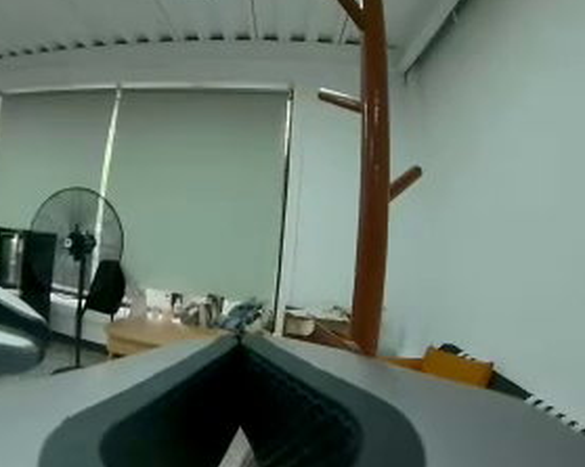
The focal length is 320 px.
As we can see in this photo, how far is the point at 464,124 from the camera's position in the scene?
1.804 metres

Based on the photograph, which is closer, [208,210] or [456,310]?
[456,310]

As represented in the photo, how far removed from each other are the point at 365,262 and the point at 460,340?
5.847ft

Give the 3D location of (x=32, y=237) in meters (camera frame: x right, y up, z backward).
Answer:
(-1.860, -0.101, -1.874)

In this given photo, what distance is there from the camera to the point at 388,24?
2.114m

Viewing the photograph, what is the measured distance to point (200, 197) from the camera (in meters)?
2.637

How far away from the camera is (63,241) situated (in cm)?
194.2

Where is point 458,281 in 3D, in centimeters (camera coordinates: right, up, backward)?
(99.3, -30.9, -185.9)

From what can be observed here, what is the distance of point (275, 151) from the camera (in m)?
2.646

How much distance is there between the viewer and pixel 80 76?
2424 millimetres

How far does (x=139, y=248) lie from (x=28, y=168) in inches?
60.66

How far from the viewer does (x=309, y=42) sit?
95.41 inches

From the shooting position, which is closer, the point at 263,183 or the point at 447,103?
the point at 447,103

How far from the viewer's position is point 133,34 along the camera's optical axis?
7.247 ft

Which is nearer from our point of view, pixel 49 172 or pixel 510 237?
pixel 510 237

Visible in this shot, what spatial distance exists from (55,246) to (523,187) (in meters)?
2.873

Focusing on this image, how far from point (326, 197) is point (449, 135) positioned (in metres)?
1.027

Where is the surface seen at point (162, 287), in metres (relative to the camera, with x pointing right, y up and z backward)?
(-1.113, -0.500, -2.639)

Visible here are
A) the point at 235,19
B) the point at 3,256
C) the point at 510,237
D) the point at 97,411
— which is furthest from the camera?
the point at 235,19

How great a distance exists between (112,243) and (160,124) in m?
1.254

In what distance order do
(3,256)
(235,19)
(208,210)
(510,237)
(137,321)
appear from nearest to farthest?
(510,237)
(3,256)
(235,19)
(137,321)
(208,210)

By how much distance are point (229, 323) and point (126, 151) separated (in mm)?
1788

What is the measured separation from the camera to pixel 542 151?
3.886 feet
